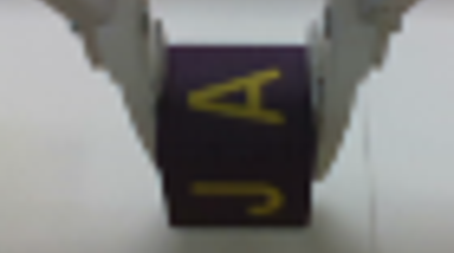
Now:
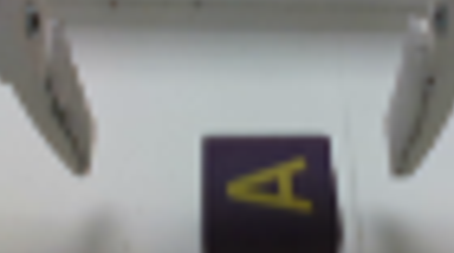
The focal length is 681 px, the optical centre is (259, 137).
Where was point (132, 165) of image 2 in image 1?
hidden
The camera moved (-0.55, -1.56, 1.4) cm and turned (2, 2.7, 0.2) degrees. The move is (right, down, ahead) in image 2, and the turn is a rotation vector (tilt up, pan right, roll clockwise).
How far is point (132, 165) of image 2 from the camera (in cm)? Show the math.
Match in image 1: hidden, so can't triangulate
Depth by eye ≈ 22.4 cm
